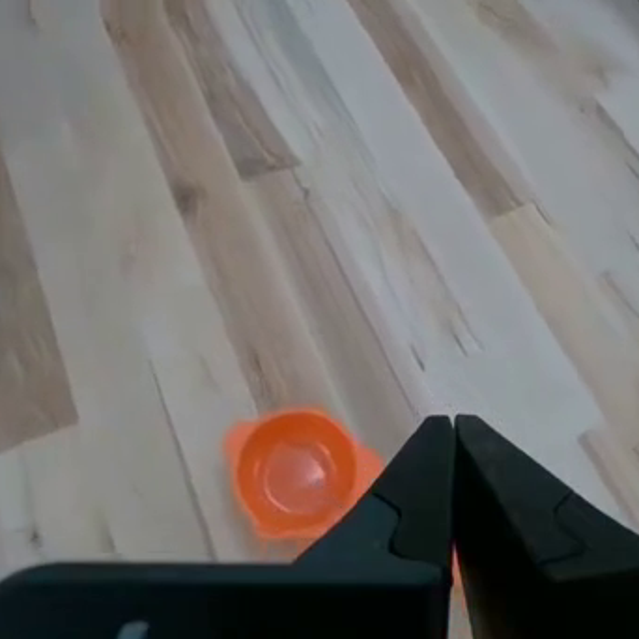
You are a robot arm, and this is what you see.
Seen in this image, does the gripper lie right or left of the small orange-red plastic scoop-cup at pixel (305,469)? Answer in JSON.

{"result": "right"}

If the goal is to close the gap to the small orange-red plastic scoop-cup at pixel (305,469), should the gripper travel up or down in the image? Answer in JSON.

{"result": "down"}

